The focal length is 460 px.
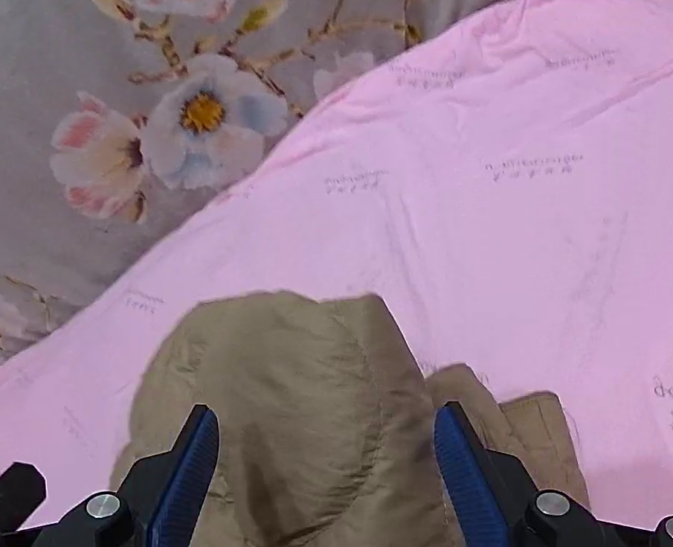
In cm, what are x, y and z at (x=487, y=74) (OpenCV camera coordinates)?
(19.5, -25.8, 53.6)

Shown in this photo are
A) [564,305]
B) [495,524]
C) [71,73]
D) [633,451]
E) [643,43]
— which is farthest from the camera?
[71,73]

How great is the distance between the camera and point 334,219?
51.4 cm

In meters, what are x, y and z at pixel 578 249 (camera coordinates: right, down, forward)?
(0.180, -0.020, 0.311)

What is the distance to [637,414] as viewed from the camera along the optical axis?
210mm

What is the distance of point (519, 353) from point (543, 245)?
0.096 m

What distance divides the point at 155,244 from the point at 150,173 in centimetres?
13.7

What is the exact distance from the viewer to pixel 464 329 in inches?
12.73

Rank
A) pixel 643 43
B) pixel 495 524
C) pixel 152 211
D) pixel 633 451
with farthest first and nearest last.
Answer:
pixel 152 211 > pixel 643 43 > pixel 633 451 > pixel 495 524

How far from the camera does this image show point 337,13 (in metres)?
0.545

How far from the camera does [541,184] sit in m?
0.374

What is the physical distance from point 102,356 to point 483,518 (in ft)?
2.159

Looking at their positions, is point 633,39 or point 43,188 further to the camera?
point 43,188

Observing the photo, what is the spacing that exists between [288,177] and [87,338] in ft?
1.369

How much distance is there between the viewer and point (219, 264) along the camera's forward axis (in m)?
0.579

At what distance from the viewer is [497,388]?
0.908 feet

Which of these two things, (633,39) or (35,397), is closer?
(633,39)

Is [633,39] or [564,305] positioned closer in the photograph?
[564,305]

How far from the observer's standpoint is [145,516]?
0.236ft

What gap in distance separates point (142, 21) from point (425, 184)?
40.3cm

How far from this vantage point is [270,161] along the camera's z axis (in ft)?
2.189

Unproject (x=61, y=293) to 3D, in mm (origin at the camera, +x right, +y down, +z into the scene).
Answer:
(-499, 31, 732)
